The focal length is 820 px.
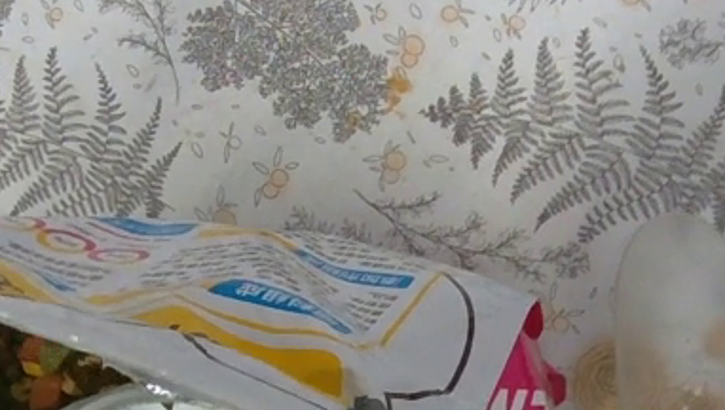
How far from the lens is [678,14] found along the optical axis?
41.4cm

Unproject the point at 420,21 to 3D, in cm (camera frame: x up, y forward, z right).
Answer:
(9.2, 43.6, 2.9)

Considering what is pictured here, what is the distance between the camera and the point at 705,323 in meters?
0.384

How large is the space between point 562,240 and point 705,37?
0.389 ft

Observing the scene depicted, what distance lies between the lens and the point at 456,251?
41.0 centimetres

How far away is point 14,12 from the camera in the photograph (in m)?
0.479

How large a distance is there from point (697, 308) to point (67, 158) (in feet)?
1.107

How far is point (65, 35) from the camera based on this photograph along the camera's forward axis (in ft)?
1.546

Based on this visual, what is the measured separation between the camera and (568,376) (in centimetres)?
39.1

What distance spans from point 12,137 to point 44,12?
0.073 meters

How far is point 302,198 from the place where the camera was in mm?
430

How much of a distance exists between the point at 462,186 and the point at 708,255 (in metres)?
0.122

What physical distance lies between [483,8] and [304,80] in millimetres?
98

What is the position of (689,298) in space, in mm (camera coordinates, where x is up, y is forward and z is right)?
(-45, 388, 155)

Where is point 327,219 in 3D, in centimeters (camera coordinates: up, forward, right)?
(-0.8, 42.6, -1.8)

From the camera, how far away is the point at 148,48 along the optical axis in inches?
18.13

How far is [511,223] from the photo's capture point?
40.9cm

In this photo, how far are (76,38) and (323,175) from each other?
164 mm
